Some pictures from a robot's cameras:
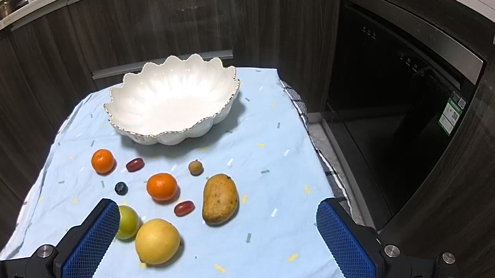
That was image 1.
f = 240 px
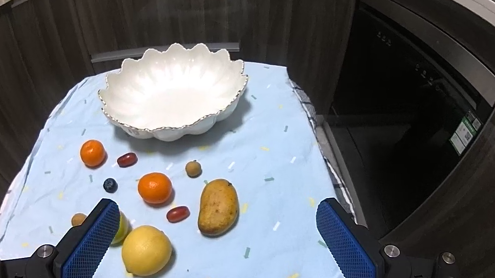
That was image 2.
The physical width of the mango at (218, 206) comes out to 1.9 inches.
